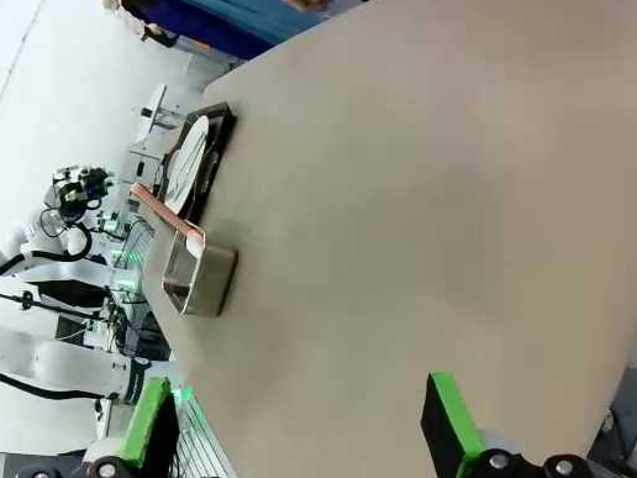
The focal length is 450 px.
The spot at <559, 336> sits 22.1 centimetres from the camera.
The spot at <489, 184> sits 29.5 centimetres from the camera.
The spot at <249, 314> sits 54.7 centimetres from the camera.
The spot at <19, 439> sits 319.9 centimetres from the camera.
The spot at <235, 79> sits 94.1 centimetres from the camera.
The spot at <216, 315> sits 62.6 centimetres from the camera.
